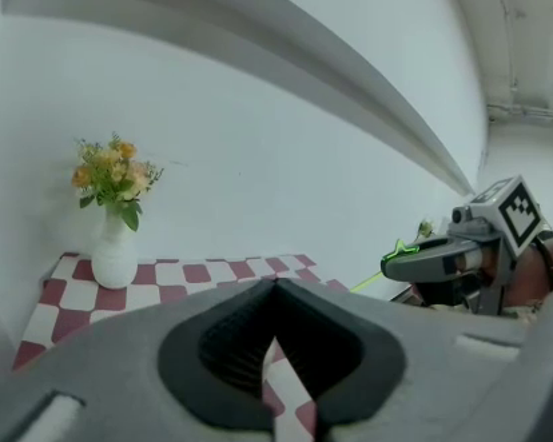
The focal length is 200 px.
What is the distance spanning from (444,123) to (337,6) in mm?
1092

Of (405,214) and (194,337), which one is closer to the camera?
(194,337)

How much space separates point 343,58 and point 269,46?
9.49 inches

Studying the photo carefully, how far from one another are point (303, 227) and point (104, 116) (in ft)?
2.385

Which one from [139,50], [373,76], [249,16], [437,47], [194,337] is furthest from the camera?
[437,47]

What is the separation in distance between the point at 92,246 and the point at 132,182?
29.1 cm

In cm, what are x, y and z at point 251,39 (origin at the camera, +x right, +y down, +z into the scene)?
(-7.0, -50.3, 42.2)

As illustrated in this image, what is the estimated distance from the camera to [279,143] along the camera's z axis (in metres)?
0.601

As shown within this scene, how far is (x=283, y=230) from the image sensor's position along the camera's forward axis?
2.444ft

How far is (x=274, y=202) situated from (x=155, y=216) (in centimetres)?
36.8

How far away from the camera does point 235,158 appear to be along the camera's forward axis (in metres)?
0.547

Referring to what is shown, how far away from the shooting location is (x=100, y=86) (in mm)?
302

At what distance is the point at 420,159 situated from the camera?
120.6 cm

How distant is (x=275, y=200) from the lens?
26.61 inches

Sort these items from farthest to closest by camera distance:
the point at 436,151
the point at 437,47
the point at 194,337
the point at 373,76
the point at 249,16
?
1. the point at 436,151
2. the point at 437,47
3. the point at 373,76
4. the point at 249,16
5. the point at 194,337

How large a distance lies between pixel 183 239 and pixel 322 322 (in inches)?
22.16

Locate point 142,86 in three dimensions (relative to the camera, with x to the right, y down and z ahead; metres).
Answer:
(-0.319, -0.303, 0.351)

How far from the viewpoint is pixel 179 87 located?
15.57 inches

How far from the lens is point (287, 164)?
2.119 feet

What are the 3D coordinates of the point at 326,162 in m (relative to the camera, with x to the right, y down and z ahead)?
(0.193, -0.222, 0.734)

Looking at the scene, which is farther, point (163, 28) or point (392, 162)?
point (392, 162)

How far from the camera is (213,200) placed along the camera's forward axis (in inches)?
22.11

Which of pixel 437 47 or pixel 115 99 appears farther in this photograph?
pixel 437 47
